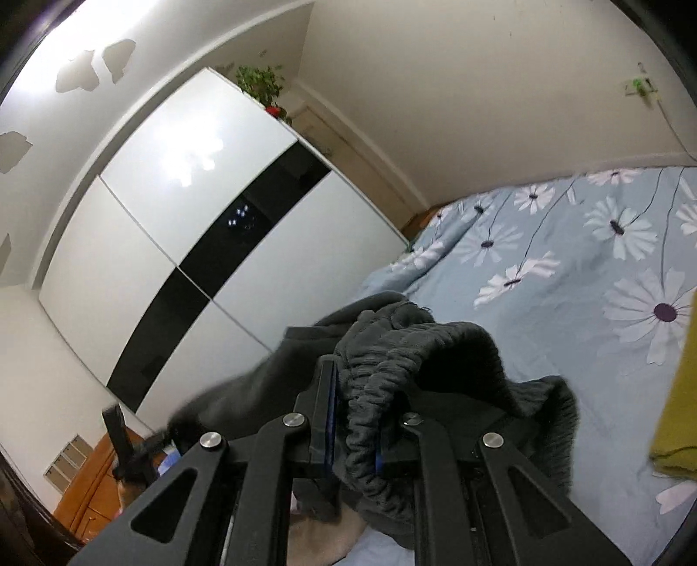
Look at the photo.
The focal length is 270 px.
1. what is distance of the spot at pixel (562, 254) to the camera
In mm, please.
approximately 434mm
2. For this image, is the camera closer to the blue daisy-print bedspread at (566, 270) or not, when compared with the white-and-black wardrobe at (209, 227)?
yes
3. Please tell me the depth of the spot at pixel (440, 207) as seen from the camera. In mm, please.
approximately 2715mm
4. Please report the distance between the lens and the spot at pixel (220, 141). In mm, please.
approximately 1218mm
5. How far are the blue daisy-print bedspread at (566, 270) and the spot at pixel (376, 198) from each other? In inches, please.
approximately 108.2in
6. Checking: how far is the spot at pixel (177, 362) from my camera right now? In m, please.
approximately 1.313m
